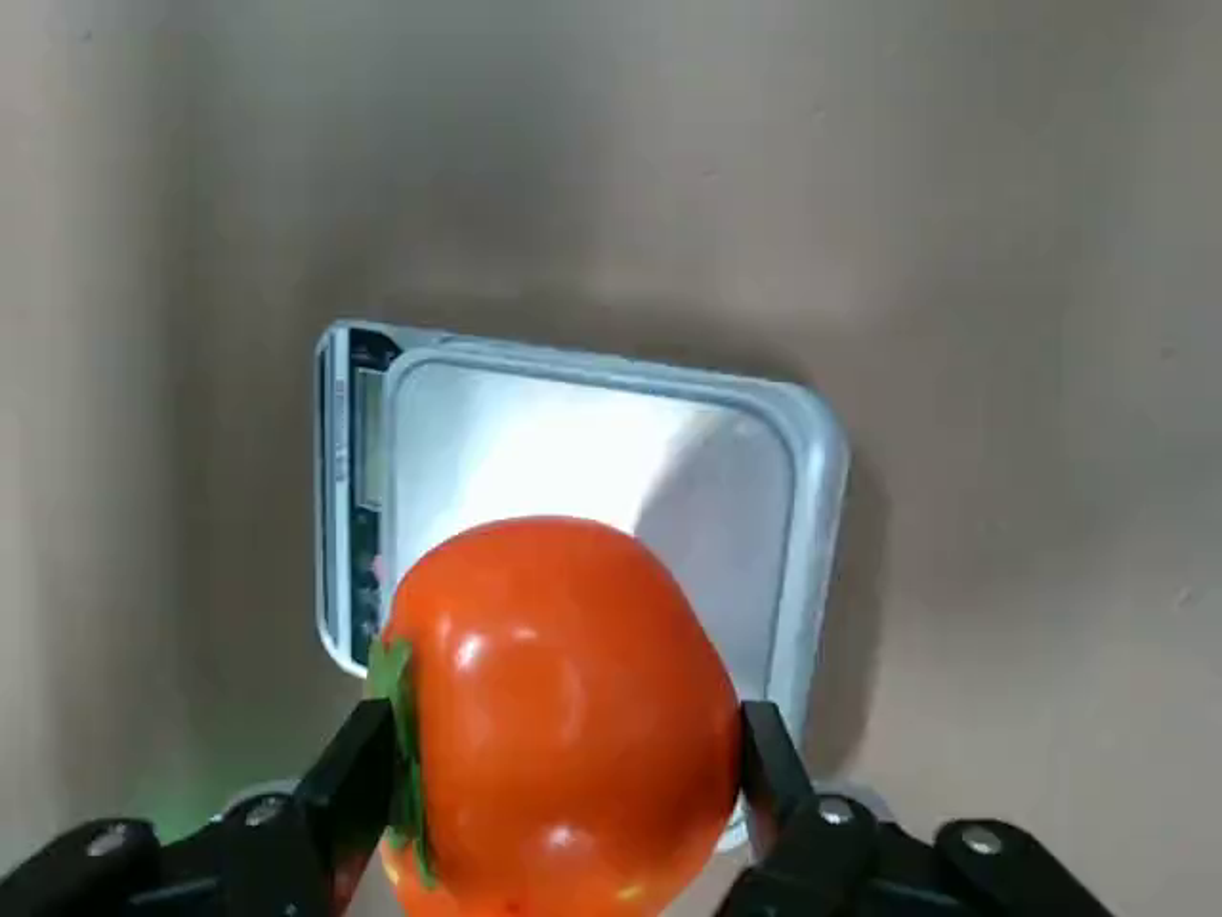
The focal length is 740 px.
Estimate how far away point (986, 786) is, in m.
0.217
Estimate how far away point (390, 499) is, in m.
0.251
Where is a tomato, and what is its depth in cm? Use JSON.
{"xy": [579, 705], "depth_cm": 11.9}
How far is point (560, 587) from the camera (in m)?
0.127
